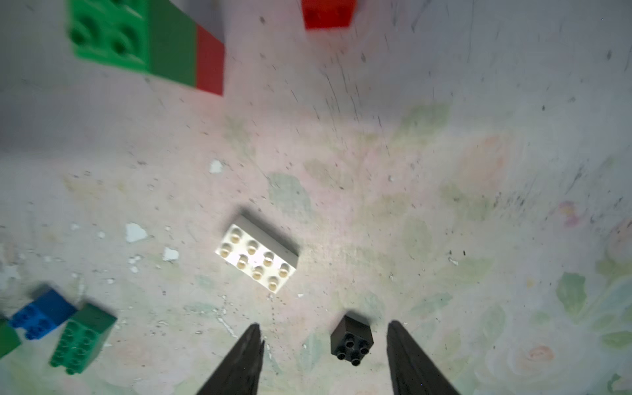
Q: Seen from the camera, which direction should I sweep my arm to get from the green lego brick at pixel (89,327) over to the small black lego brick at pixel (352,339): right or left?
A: right
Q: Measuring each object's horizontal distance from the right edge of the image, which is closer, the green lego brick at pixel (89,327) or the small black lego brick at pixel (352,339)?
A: the small black lego brick
